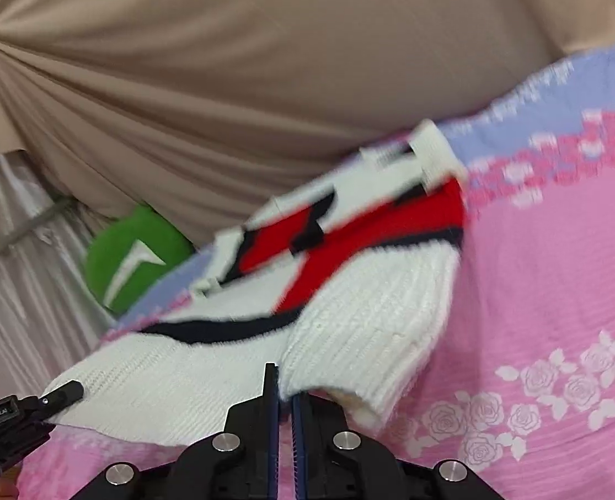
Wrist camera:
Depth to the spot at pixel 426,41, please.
504 mm
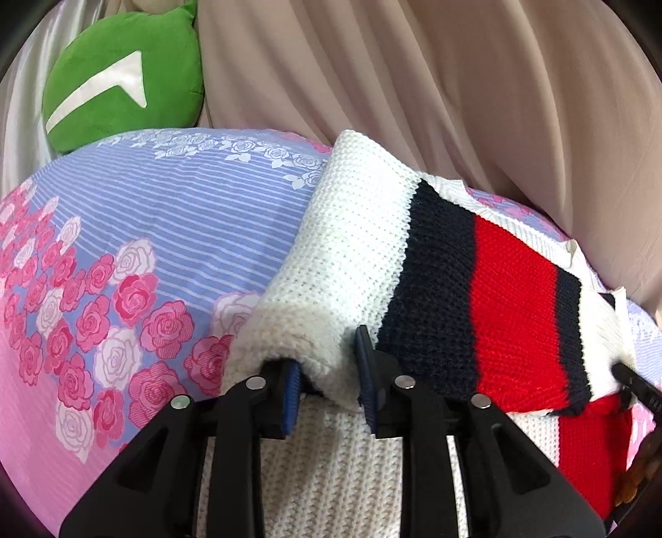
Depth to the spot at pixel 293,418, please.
69 mm
